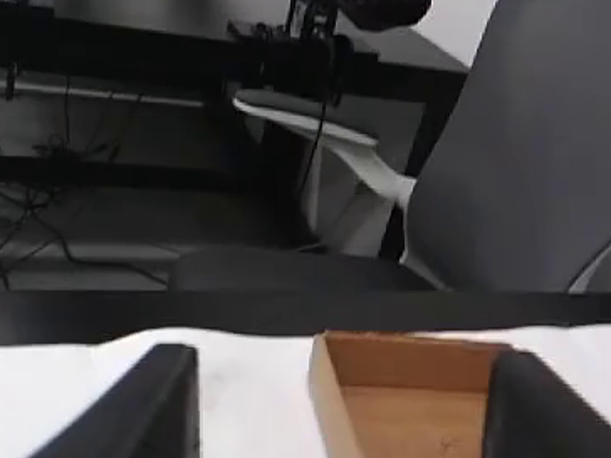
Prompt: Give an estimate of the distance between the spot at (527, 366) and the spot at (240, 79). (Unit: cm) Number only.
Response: 130

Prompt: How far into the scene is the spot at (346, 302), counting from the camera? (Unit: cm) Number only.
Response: 67

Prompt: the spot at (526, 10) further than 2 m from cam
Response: no

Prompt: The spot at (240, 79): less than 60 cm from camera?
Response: no

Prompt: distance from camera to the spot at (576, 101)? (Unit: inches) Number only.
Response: 43

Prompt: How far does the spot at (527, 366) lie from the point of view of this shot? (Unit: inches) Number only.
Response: 4

